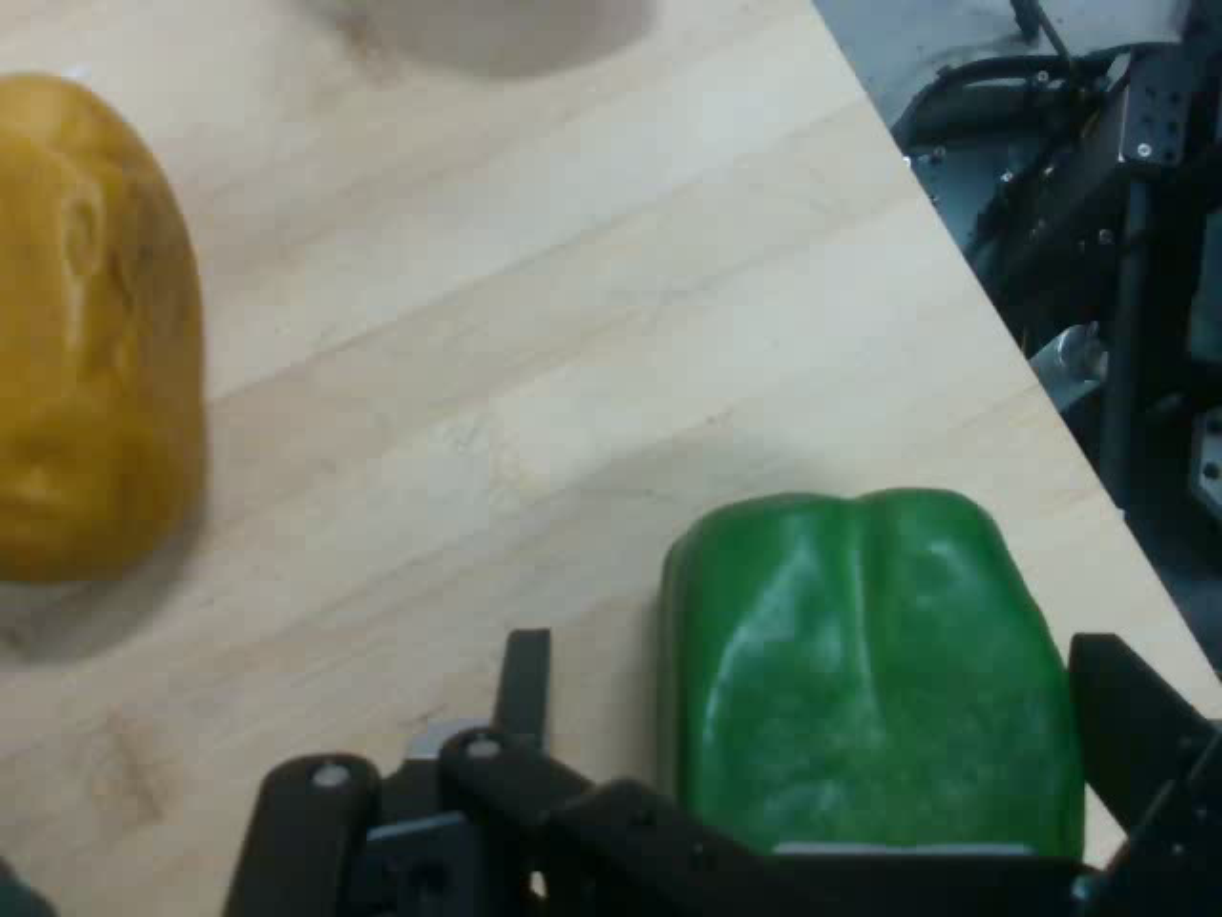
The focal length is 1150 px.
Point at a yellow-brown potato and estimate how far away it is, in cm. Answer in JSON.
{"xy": [86, 325], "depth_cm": 19.5}
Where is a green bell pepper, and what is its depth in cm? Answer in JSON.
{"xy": [869, 669], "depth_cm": 16.9}
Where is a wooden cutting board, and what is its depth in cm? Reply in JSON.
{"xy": [516, 325], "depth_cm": 24.3}
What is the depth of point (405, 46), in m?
0.26
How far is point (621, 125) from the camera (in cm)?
25.3
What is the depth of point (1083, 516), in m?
0.24
